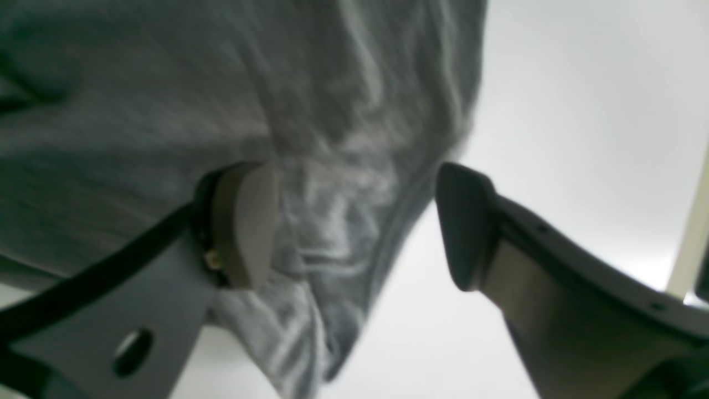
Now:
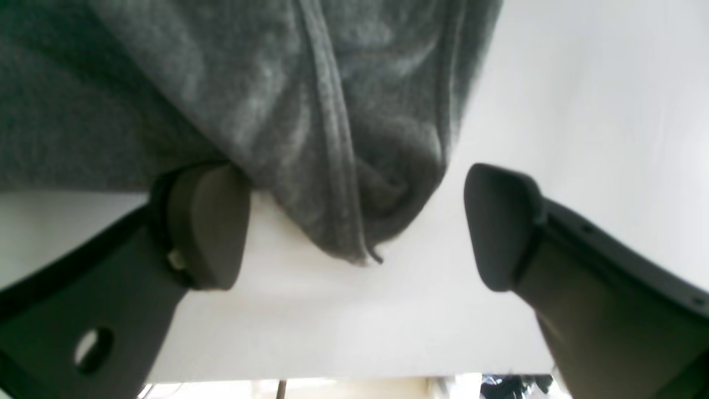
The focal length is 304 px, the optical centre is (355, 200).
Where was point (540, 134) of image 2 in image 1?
[407, 294]
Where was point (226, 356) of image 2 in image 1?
out of view
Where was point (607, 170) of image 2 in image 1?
[437, 317]
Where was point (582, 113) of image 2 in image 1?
[429, 287]
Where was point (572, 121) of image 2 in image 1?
[424, 290]
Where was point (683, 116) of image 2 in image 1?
[474, 296]
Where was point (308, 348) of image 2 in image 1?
out of view
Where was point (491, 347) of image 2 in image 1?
out of view
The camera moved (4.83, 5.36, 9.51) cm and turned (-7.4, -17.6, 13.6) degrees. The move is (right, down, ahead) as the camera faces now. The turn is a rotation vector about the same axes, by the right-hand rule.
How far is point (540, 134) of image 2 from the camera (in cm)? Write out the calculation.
In image 1: (407, 294)
Lens distortion: small
Corrected for the turn = (407, 294) rotated by (7.4, 17.6, -13.6) degrees = (527, 233)
Shift in y = 233 - 134 = 99 px
Pixels from centre = 233 - 200 = 33 px
Depth = (focal length * move down - pixels from centre * move ahead) / shift = (304 * 5.36 - 33 * 9.51) / 99 = (1629.44 - 313.83) / 99 = 1315.61 / 99 = 13.3 cm
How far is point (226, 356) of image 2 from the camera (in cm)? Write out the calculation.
In image 1: out of view, so can't triangulate
Depth ≈ 14.7 cm
